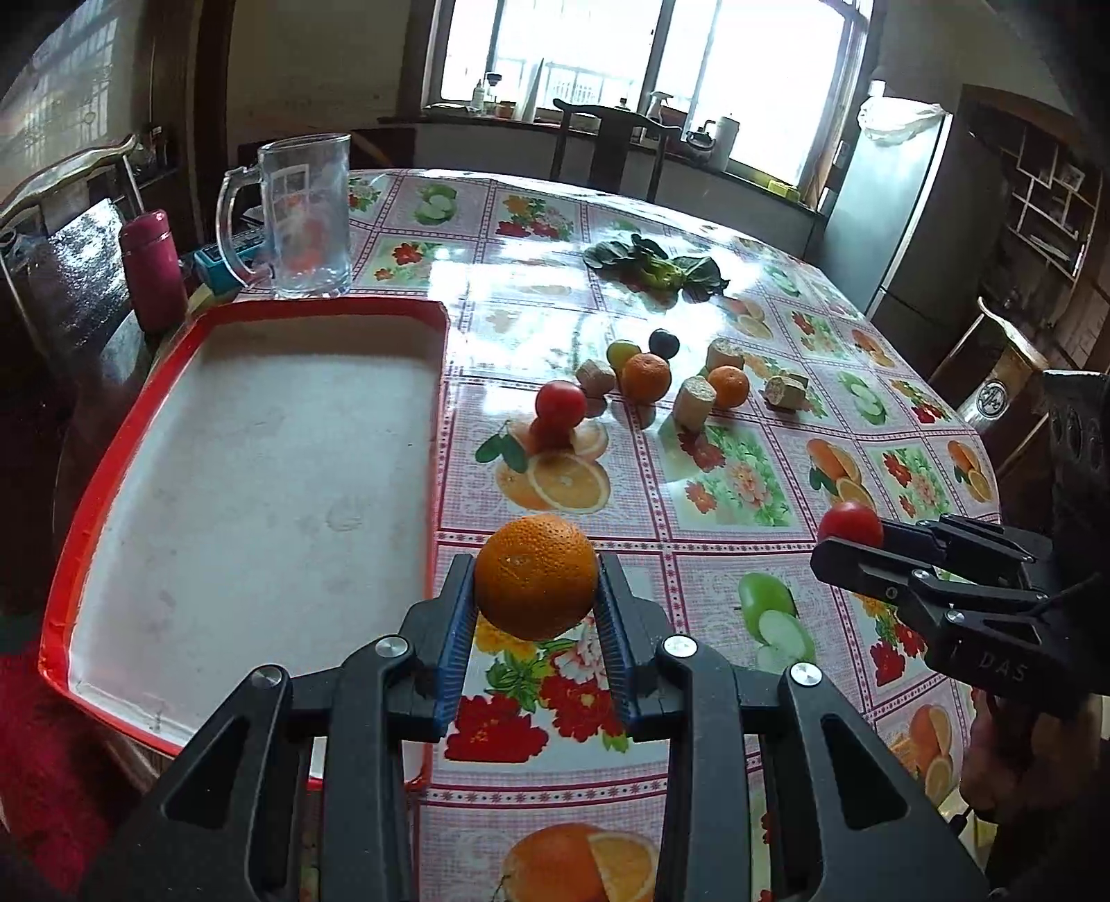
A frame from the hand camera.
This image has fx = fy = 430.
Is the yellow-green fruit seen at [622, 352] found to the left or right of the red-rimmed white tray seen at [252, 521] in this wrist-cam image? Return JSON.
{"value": "right"}

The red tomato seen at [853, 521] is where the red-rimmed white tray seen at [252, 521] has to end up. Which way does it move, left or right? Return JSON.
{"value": "right"}

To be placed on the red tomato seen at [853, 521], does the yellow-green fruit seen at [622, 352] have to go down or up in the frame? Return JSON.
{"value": "down"}

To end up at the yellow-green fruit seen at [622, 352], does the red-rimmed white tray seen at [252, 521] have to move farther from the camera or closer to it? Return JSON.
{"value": "farther"}

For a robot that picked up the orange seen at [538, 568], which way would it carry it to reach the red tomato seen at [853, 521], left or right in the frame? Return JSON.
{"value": "right"}

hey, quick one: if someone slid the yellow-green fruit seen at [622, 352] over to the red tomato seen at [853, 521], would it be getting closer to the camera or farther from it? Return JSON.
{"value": "closer"}

